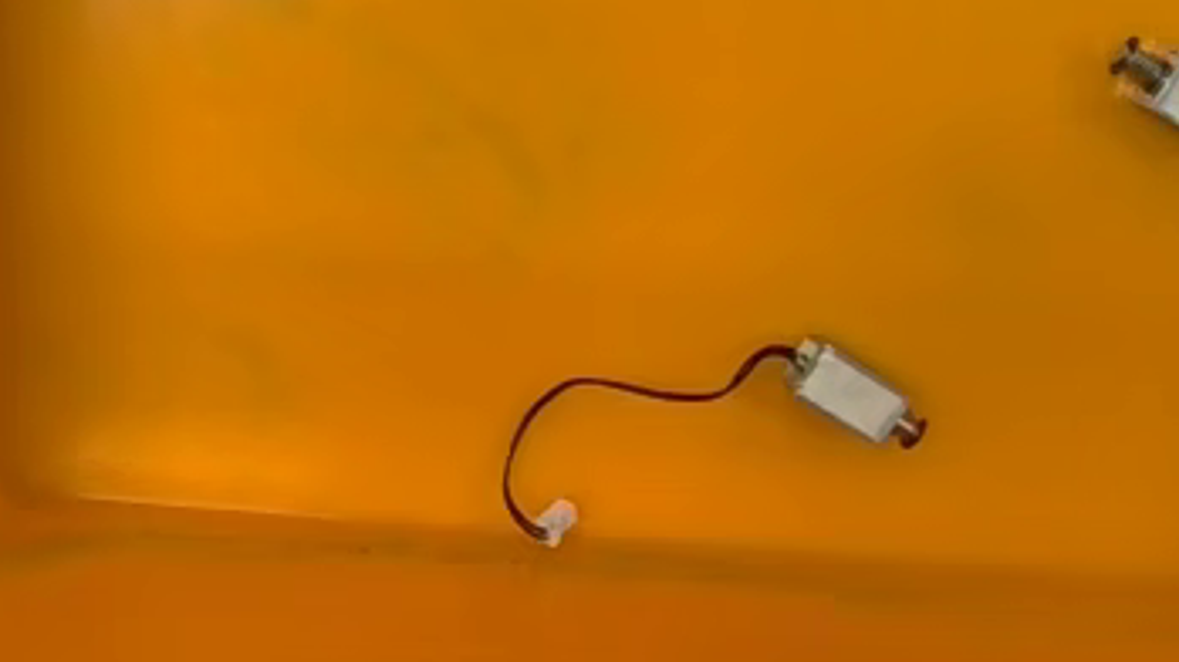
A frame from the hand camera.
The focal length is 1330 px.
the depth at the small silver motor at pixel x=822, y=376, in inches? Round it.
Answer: 10
